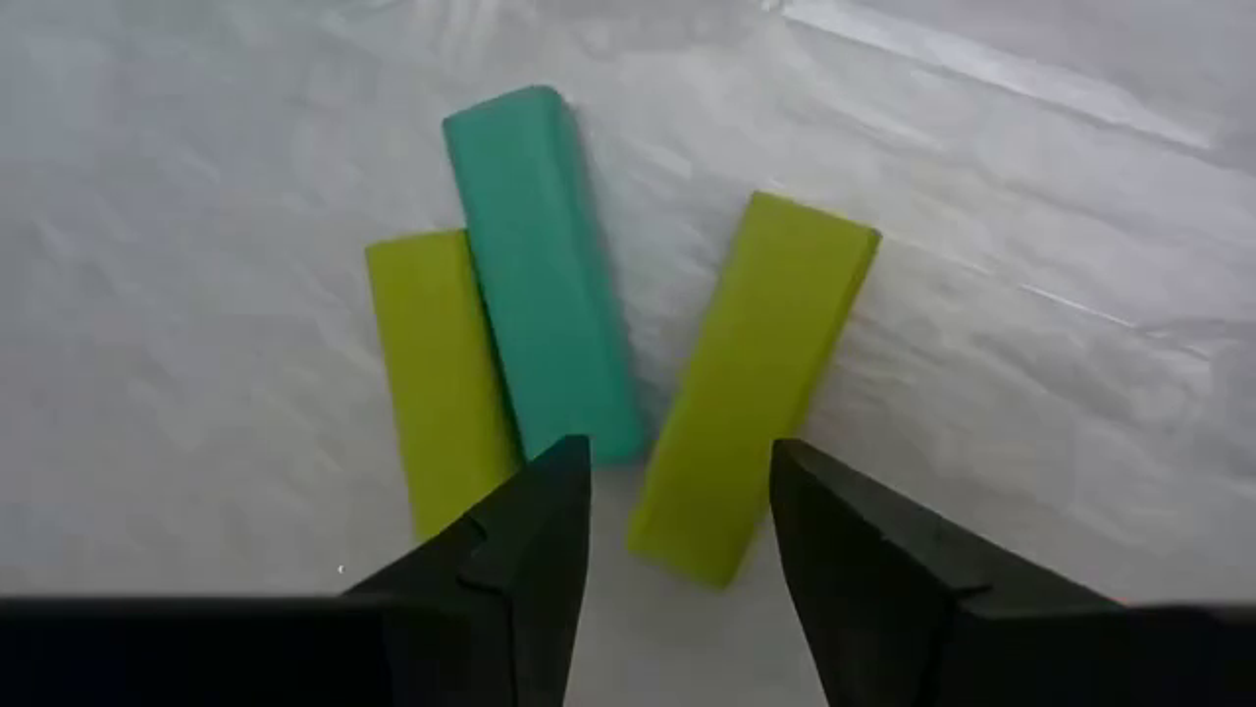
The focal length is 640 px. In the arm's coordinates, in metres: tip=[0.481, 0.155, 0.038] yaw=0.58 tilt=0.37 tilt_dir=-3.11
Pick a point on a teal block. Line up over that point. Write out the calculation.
Teal block: pixel (540, 266)
Going straight down, the gripper lands at: (710, 434)
Offset right in the picture ≈ -0.037 m
Offset up in the picture ≈ 0.034 m
Picture right, in the arm's axes = (cos(yaw), sin(yaw)) = (cos(0.58), sin(0.58)) = (0.836, 0.548)
Picture up, in the arm's axes = (-sin(yaw), cos(yaw)) = (-0.548, 0.836)
Move = offset right * picture right + offset up * picture up = -0.037 * (0.836, 0.548) + 0.034 * (-0.548, 0.836) = (-0.050, 0.008) m
Target = tip + move = (0.481, 0.155) + (-0.050, 0.008) = (0.431, 0.163) m
Distance to move = sqrt((-0.050)^2 + 0.008^2) = 0.051 m
Lined up already (within 0.02 m)? 0.051 >= 0.02, so no
